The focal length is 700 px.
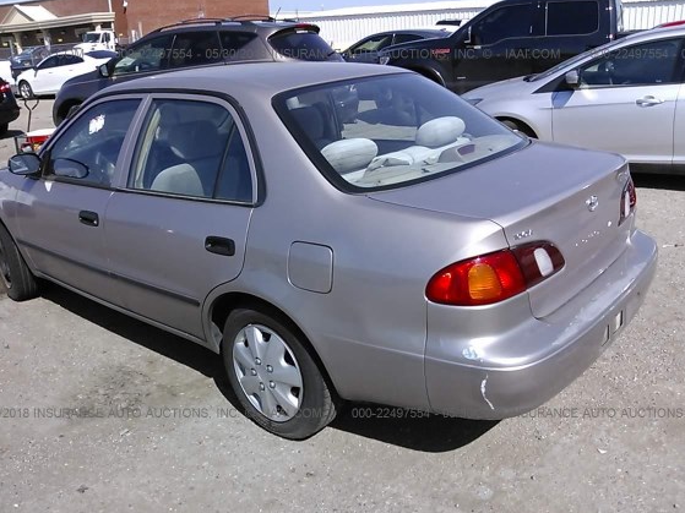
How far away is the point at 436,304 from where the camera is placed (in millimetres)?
2491

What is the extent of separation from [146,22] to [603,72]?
5249 centimetres

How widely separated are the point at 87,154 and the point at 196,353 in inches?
53.5

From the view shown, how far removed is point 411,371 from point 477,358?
27 centimetres

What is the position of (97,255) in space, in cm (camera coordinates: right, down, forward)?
(-138, -1, 393)

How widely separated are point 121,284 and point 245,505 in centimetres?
153

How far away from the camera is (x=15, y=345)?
4469 millimetres

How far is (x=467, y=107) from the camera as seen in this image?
153 inches

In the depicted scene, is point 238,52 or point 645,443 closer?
point 645,443

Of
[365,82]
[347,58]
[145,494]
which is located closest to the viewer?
[145,494]

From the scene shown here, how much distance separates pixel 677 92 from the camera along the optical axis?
21.4 feet

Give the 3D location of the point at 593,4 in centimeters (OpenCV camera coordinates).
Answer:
(350, -352, 976)

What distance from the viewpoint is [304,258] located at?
2784 millimetres

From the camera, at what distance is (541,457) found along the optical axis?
9.93ft

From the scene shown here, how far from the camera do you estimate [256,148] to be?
308cm

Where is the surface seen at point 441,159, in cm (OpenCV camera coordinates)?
(47, -45, 327)

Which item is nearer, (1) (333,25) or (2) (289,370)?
(2) (289,370)

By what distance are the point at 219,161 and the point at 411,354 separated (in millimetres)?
1361

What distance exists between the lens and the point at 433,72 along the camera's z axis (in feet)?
35.6

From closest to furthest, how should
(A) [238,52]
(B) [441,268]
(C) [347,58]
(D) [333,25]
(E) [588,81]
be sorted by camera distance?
(B) [441,268] → (E) [588,81] → (A) [238,52] → (C) [347,58] → (D) [333,25]

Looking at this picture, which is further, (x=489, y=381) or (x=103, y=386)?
(x=103, y=386)

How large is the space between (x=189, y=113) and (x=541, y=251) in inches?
73.6

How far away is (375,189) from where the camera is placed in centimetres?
286
